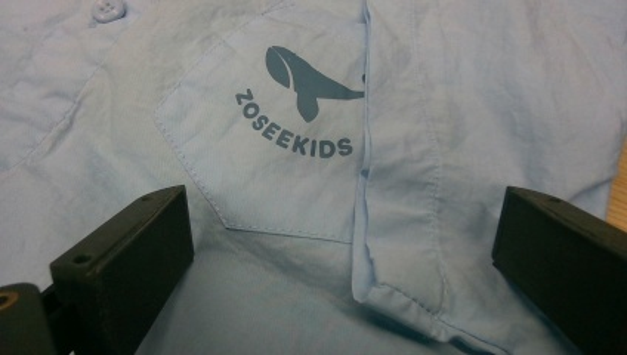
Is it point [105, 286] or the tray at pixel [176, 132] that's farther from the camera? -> No tray in view, so I can't say.
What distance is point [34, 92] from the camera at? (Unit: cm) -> 12.6 centimeters
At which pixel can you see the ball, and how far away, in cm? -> No ball in view, so I can't say.
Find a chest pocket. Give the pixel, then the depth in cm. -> [274, 148], 11.1 centimeters
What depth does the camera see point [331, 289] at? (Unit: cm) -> 9.1 centimeters
